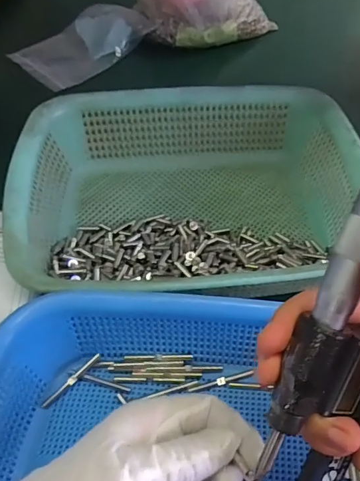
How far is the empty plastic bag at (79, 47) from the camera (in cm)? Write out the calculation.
Edge pixels: (32, 77), (140, 13)
Actual size ≈ 18.1 cm
Size in pixels = √((140 - 32)² + (77 - 13)²) = 126 px
Focal length ≈ 430 px
Distance = focal length · actual size / size in pixels = 430 · 18.1 / 126 = 61.8 cm
